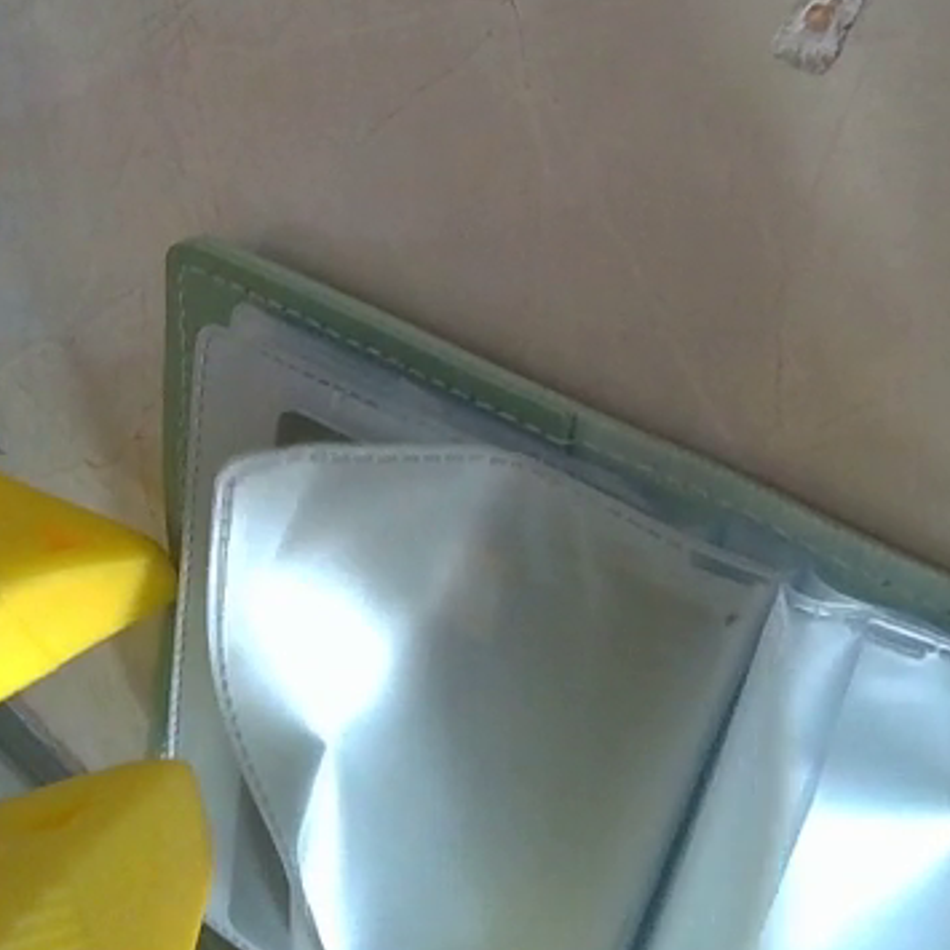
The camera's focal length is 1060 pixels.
To stop the sleeves at pixel x=480, y=707 from being pushed sideways into the small chip at pixel x=828, y=6, which side of the sleeves at pixel x=480, y=707 should a stopper go on, left or right, as the camera sees it?
[A] left
[B] right
-> [B] right
Suppose the small chip at pixel x=828, y=6 stays put and the sleeves at pixel x=480, y=707 is blown away from it. Would the sleeves at pixel x=480, y=707 drift to the right in the photo?
[A] yes
[B] no
-> [B] no
Scrolling through this picture from its upper end, which of the sleeves at pixel x=480, y=707 or the small chip at pixel x=828, y=6 do you come across first?
[A] the sleeves
[B] the small chip
-> [B] the small chip
